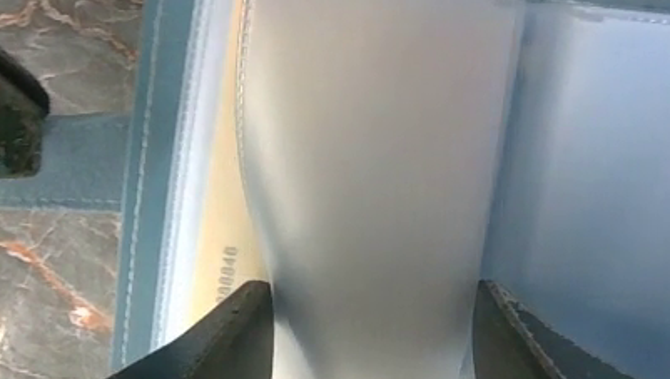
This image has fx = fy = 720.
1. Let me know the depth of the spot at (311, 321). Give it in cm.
14.6
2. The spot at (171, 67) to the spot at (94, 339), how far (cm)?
8.5
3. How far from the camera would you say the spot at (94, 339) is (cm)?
19.5
